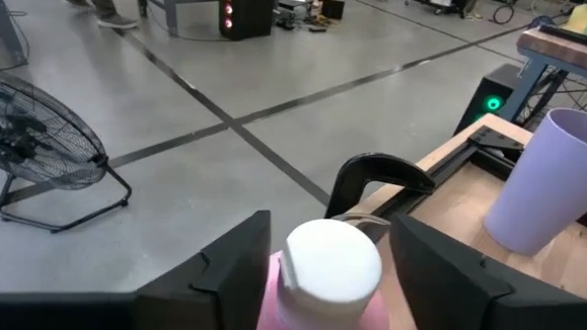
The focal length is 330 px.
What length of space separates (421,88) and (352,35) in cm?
124.7

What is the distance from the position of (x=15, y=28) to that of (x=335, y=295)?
324.2 centimetres

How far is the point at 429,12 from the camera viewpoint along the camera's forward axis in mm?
5093

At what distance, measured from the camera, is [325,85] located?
8.527 ft

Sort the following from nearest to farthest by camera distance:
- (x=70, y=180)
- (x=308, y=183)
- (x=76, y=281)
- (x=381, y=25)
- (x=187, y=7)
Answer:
(x=76, y=281) → (x=70, y=180) → (x=308, y=183) → (x=187, y=7) → (x=381, y=25)

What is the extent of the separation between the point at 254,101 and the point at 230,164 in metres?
0.715

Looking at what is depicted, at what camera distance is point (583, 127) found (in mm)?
287

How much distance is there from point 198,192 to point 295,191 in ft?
1.480

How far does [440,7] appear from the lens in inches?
203.32

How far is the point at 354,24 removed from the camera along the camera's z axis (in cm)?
405.0

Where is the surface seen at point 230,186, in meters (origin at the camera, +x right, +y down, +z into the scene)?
(-0.295, 0.104, 1.551)

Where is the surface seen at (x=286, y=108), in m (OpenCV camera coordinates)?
(-0.047, -0.379, 2.239)

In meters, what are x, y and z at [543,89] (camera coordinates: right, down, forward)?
(1.610, -0.486, 2.065)

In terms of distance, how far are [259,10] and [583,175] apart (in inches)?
129.49

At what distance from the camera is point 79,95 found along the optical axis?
2.001 meters

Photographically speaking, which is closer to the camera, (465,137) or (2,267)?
(465,137)

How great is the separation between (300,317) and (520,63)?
474.8 centimetres

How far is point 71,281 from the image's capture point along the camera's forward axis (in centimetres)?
107.6

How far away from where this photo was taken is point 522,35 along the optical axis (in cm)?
118.9

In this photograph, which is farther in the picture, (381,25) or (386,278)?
(381,25)

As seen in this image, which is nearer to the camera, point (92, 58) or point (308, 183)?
point (308, 183)

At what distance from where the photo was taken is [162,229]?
4.265 ft

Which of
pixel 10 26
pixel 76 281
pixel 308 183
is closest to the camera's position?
pixel 76 281
